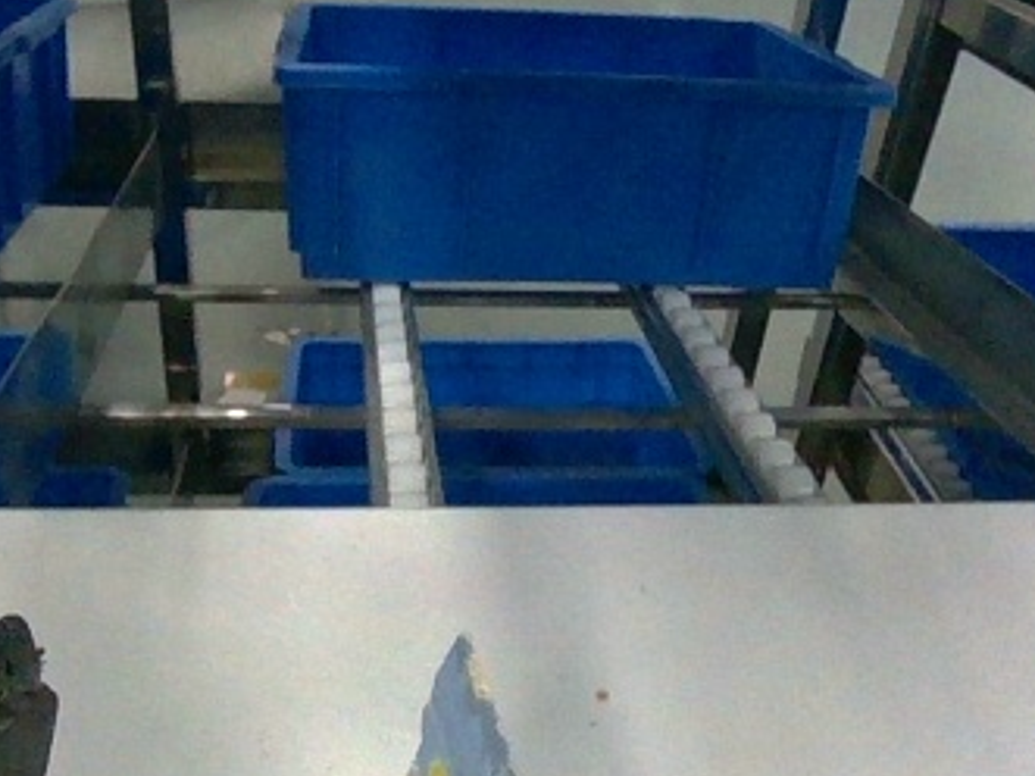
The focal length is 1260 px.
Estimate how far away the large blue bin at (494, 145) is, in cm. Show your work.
True size: about 43.4 cm
Endpoints: (287, 142), (859, 151)
Size in pixels = sqrt((859 - 287)^2 + (151 - 142)^2) = 572 px
Depth = focal length * true size / size in pixels = 1260 * 43.4 / 572 = 95.6 cm
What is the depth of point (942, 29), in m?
1.128
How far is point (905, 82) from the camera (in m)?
1.151
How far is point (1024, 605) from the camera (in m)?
0.558
